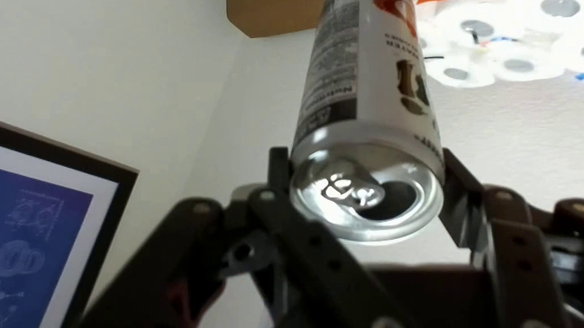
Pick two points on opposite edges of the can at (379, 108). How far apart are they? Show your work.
True size ≈ 5.2 cm
Edge pixels: (300, 110), (432, 108)
Size in the image = √((432 - 300)² + (110 - 108)²) = 132 px
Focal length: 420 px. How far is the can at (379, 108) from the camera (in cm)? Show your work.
Depth = focal length · true size / size in the image = 420 · 5.2 / 132 = 16.5 cm
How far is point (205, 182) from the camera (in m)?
1.32
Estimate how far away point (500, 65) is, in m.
0.64
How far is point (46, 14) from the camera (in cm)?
106.9
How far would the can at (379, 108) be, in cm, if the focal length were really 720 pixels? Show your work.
Depth = focal length · true size / size in the image = 720 · 5.2 / 132 = 28.4 cm
